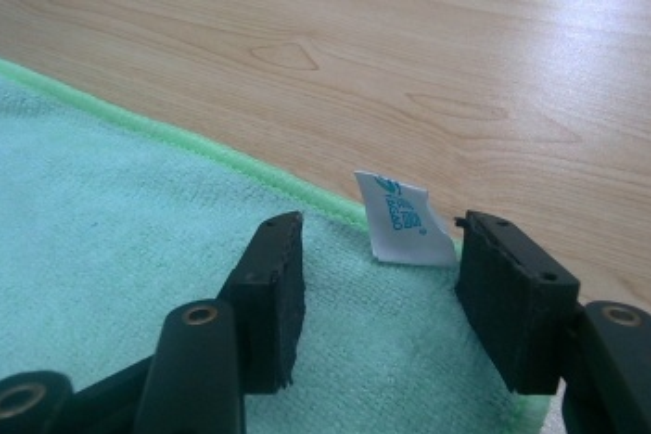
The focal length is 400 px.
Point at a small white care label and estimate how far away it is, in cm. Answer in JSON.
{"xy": [410, 238], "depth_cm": 9.2}
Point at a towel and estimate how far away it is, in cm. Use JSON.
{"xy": [112, 206], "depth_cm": 10.7}
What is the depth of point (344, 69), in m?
0.159
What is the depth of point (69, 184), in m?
0.113
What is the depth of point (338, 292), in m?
0.092
